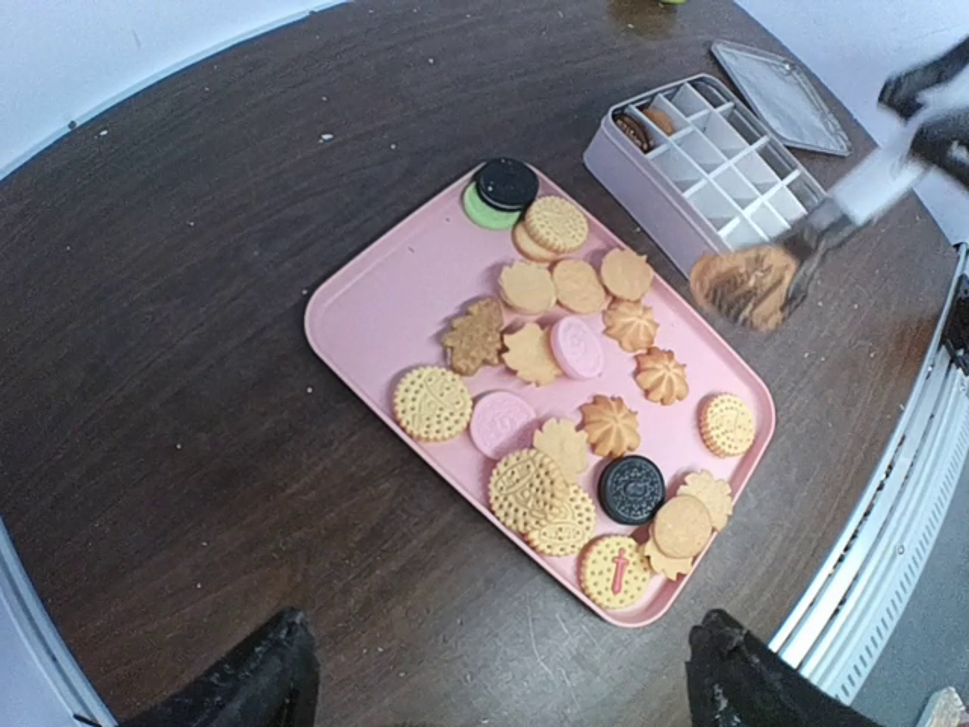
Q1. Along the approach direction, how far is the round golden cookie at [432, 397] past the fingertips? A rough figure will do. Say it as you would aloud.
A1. twenty-one centimetres

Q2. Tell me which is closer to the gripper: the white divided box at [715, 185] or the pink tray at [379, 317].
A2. the pink tray

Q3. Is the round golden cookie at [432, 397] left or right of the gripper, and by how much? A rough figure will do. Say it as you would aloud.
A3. left by four centimetres

